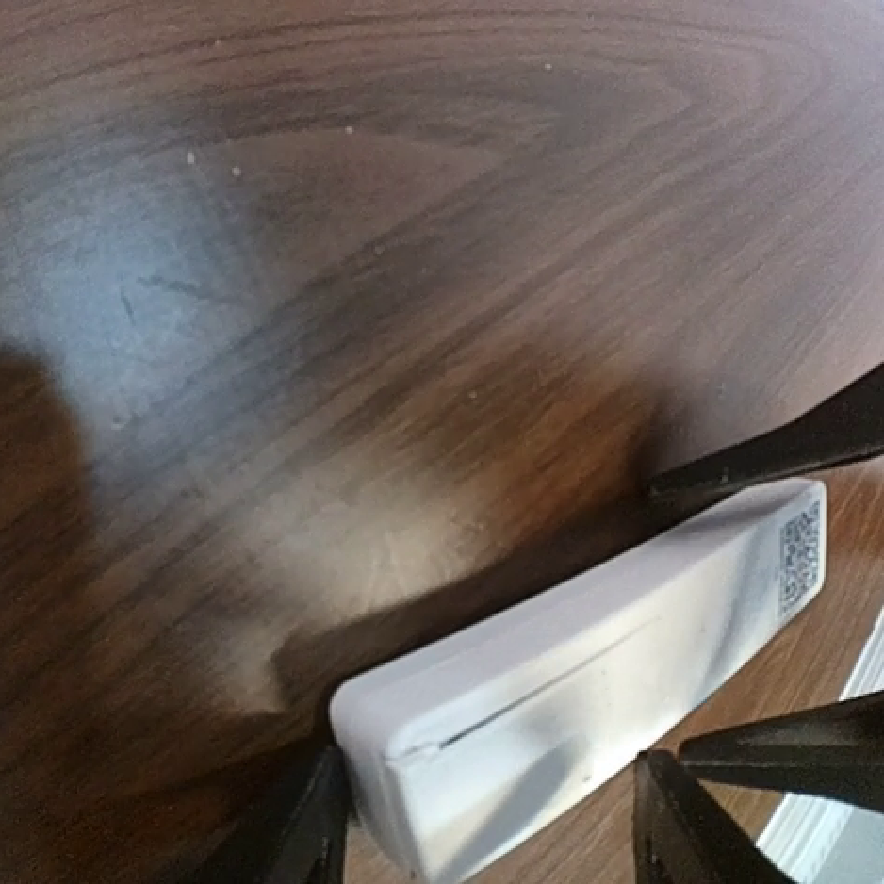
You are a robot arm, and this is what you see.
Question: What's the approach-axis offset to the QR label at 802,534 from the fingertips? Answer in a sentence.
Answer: For the fingertips to be even with the QR label at 802,534, the arm must advance 2.6 in.

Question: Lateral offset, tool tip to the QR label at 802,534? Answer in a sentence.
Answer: Centering the tool tip on the QR label at 802,534 calls for a sideways translation of 3.2 in right.

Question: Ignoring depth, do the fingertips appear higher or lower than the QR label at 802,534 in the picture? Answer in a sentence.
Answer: The fingertips are lower in the picture.

